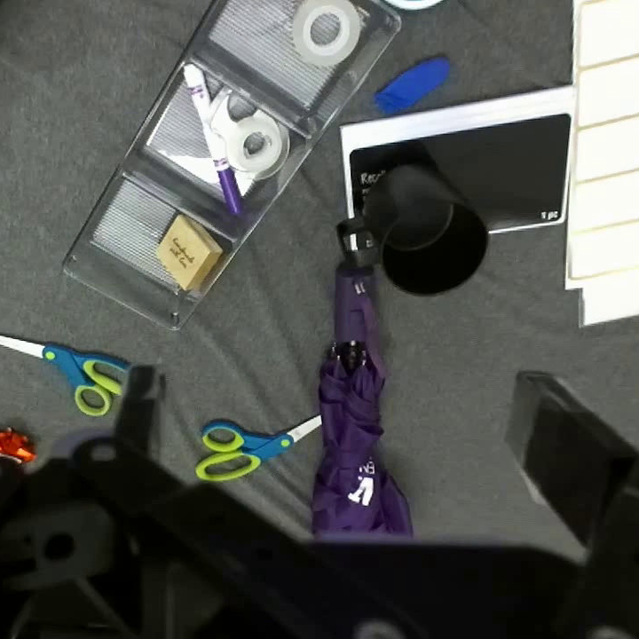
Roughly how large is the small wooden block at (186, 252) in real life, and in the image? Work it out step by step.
True size ≈ 5.6 cm
Edges: (163, 236), (211, 270)
Apparent size = √((211 − 163)² + (270 − 236)²) = 59 px
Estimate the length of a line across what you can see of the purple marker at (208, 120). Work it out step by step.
True size ≈ 14.0 cm
Edges: (190, 64), (239, 215)
Apparent size = √((239 − 190)² + (215 − 64)²) = 159 px
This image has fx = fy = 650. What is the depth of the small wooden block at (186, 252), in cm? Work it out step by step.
Depth = focal length × true size ÷ apparent size = 650 × 5.6 ÷ 59 = 61.7 cm
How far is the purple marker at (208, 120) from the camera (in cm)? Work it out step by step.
Depth = focal length × true size ÷ apparent size = 650 × 14.0 ÷ 159 = 57.2 cm
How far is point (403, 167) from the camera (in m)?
0.588
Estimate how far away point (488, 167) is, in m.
0.596
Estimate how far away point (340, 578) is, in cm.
7.7
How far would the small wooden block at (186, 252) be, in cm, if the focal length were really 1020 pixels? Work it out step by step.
Depth = focal length × true size ÷ apparent size = 1020 × 5.6 ÷ 59 = 96.8 cm
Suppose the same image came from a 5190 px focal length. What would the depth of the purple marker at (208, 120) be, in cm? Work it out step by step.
Depth = focal length × true size ÷ apparent size = 5190 × 14.0 ÷ 159 = 457.0 cm
